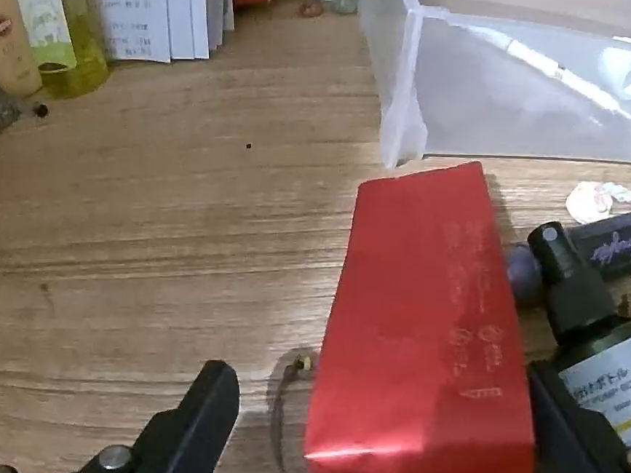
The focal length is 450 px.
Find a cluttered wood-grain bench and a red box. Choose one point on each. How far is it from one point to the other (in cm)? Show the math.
Cluttered wood-grain bench: at (101, 247), depth: about 16.3 cm
Red box: at (420, 340), depth: about 11.5 cm
Gap across the image: about 12.9 cm
Depth gap = 16.3 - 11.5 = 4.8 cm
Distance = sqrt(gap across the image^2 + depth gap^2) = sqrt(12.9^2 + 4.8^2) = 13.8 cm
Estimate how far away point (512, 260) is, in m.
0.15
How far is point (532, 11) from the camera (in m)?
0.29
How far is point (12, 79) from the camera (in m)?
0.20
